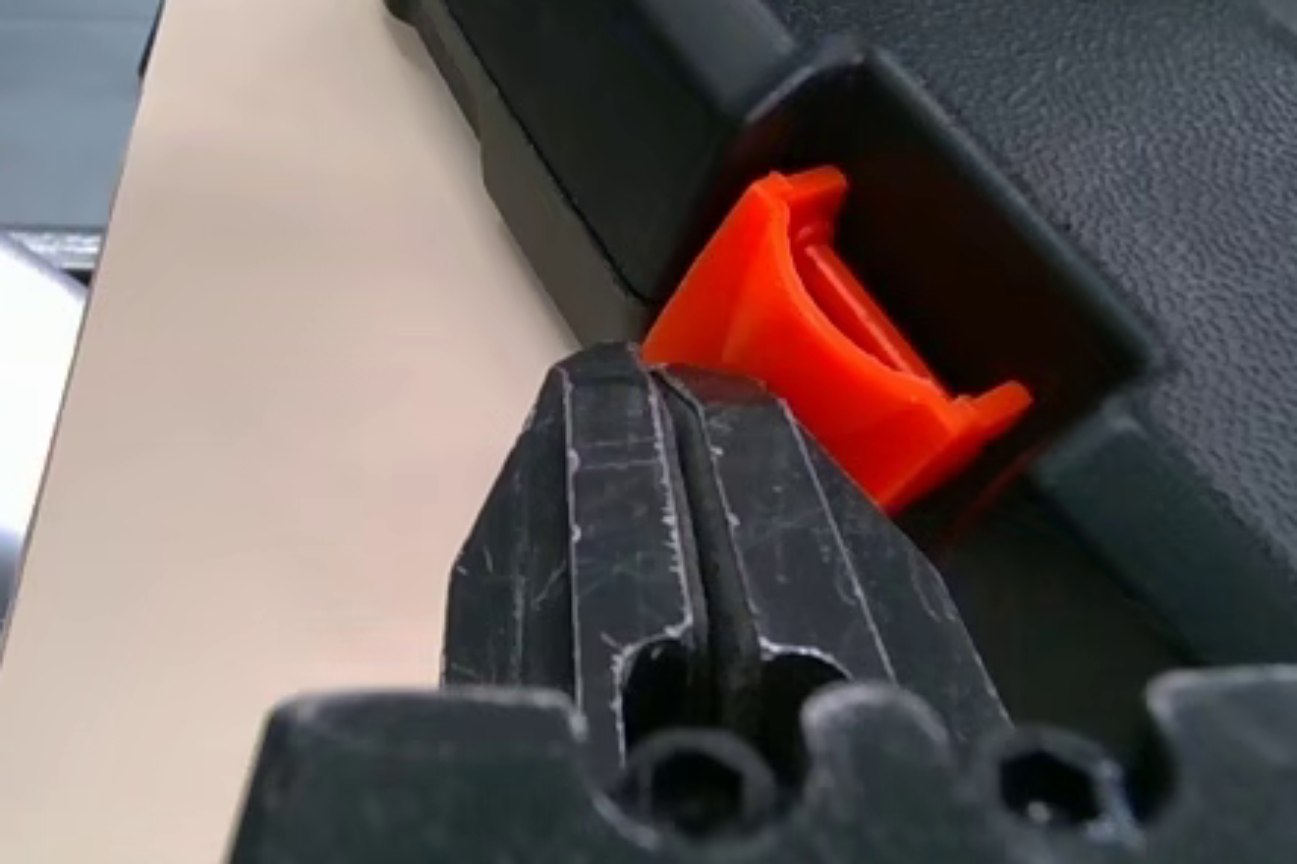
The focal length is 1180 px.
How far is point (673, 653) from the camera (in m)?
0.062
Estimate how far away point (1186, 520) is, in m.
0.087
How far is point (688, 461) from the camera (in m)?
0.081
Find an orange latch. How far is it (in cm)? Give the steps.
Pixel: (850, 346)
Edge pixels: (708, 240), (989, 444)
Apparent size = √((989 − 708)² + (444 − 240)²) = 347 px
Actual size ≈ 3.0 cm
Depth = focal length × actual size / apparent size = 1180 × 3.0 / 347 = 10.2 cm
